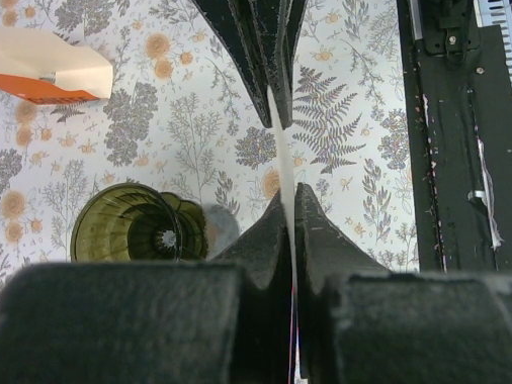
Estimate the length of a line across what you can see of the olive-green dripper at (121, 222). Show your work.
Physical span ≈ 11.7 cm
Opposite edges: (76, 222), (204, 222)
Span in pixels = 204 - 76 = 128 px
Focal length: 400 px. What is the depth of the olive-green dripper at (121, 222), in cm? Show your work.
Depth = focal length × physical span / span in pixels = 400 × 11.7 / 128 = 36.6 cm
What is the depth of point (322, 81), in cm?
55.5
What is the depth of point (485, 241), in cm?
47.9
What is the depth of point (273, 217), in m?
0.108
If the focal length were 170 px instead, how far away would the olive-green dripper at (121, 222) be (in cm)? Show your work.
Depth = focal length × physical span / span in pixels = 170 × 11.7 / 128 = 15.5 cm
